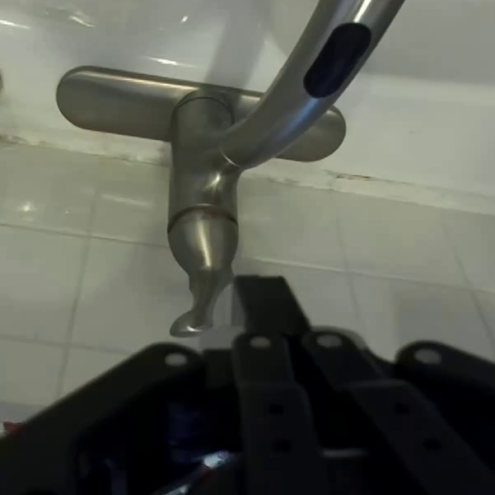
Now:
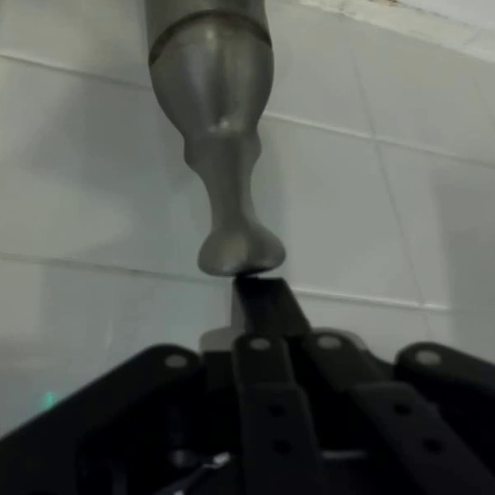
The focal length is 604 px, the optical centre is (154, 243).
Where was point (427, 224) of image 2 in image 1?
[387, 328]
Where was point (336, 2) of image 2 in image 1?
[325, 182]
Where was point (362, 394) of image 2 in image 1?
on the gripper
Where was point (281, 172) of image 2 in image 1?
hidden
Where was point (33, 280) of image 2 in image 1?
[103, 361]
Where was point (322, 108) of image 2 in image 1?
[308, 253]
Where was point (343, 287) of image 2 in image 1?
hidden
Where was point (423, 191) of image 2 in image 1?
[386, 306]
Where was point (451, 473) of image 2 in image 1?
on the gripper
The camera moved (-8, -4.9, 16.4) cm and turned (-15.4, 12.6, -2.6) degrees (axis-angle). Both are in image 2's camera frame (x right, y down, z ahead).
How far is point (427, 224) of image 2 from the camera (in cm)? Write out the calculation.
Same point in image 1: (387, 328)
Lens distortion: small
Corrected for the turn = (387, 328) rotated by (15.4, -12.6, 2.6) degrees = (243, 171)
Shift in x = 243 - 427 = -184 px
Pixels from centre = 243 - 154 = 89 px
Depth = (focal length * move right - pixels from centre * move ahead) / shift = (604 * (-8) - 89 * 16.4) / (-184) = (-4832 - 1459.6) / (-184) = -6291.6 / (-184) = 34.2 cm
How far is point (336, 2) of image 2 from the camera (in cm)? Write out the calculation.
Same point in image 1: (325, 182)
Lens distortion: small
Corrected for the turn = (325, 182) rotated by (15.4, -12.6, 2.6) degrees = (200, 20)
Shift in x = 200 - 336 = -136 px
Pixels from centre = 200 - 154 = 46 px
Depth = (focal length * move right - pixels from centre * move ahead) / shift = (604 * (-8) - 46 * 16.4) / (-136) = (-4832 - 754.4) / (-136) = -5586.4 / (-136) = 41.1 cm
